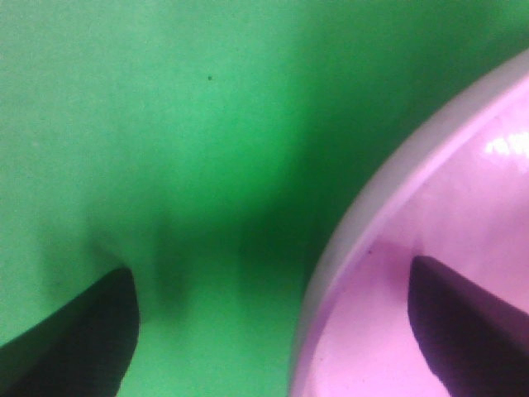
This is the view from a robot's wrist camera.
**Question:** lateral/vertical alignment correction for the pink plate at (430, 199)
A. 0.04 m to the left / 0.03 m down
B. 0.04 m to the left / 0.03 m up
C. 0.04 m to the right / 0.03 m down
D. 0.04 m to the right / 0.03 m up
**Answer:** D.

